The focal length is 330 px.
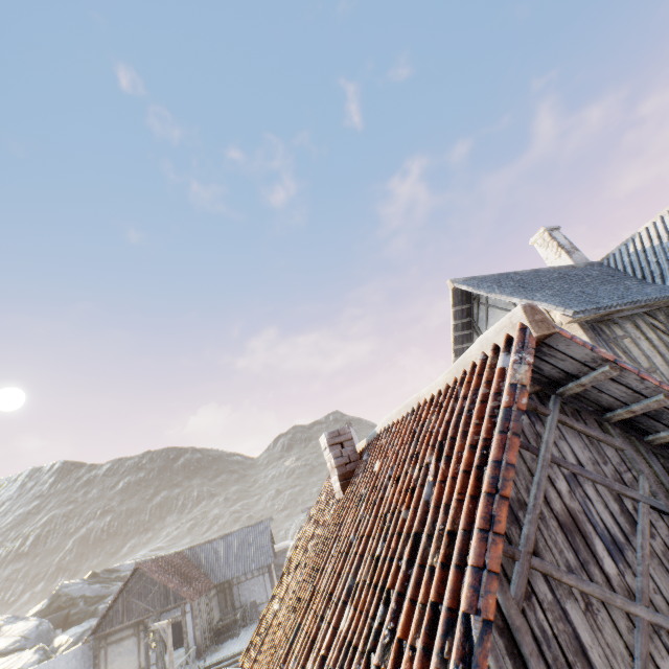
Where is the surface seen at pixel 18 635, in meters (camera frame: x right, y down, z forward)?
(-24.42, 23.20, 25.83)

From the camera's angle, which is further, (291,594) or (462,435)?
(291,594)

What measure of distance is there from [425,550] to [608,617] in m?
1.42

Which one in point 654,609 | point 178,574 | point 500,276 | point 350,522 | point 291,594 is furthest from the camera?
point 178,574

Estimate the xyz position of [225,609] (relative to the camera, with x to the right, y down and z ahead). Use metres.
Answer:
(-8.01, 20.19, 24.52)

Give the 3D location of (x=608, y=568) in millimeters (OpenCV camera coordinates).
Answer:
(2171, 1848, 2646)

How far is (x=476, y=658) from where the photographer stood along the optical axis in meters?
1.61

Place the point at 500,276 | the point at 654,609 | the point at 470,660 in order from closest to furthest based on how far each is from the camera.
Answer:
1. the point at 470,660
2. the point at 654,609
3. the point at 500,276

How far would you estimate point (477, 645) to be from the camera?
164 cm

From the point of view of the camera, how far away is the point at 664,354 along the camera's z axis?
26.1ft

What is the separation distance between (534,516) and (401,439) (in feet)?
6.39

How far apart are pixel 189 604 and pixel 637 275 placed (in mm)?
28470

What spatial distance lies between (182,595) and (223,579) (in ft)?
18.2

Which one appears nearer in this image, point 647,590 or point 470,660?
point 470,660

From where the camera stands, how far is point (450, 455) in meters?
2.96

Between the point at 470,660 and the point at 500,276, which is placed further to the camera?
the point at 500,276

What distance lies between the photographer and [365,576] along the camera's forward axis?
322cm

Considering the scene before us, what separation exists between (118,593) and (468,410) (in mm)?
26831

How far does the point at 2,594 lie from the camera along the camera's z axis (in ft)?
243

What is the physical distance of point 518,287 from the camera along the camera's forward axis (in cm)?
973

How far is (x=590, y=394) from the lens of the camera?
3.28 metres

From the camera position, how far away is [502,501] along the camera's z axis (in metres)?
2.06

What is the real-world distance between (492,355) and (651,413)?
156 centimetres
